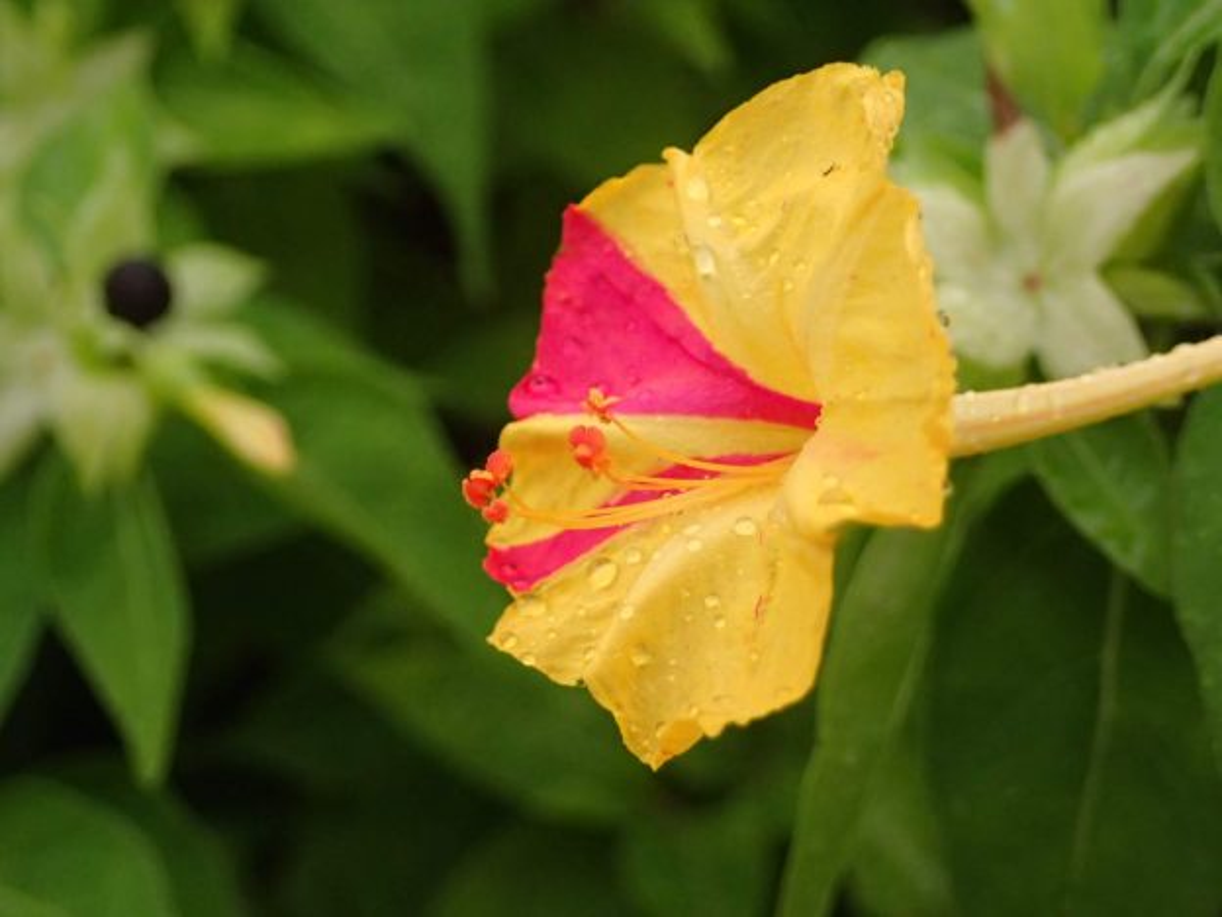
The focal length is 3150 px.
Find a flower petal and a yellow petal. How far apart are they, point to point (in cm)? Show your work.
Flower petal: at (876, 383), depth ≈ 11.5 cm
Yellow petal: at (682, 624), depth ≈ 12.1 cm
Difference in the image plane ≈ 1.1 cm
Depth difference = 12.1 - 11.5 = 0.6 cm
Straight-line distance = sqrt(difference in the image plane^2 + depth difference^2) = sqrt(1.1^2 + 0.6^2) = 1.3 cm
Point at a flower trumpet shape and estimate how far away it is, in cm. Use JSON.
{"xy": [717, 412], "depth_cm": 12.6}
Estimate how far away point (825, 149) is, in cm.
12.2
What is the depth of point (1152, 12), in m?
0.145
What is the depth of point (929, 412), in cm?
11.2
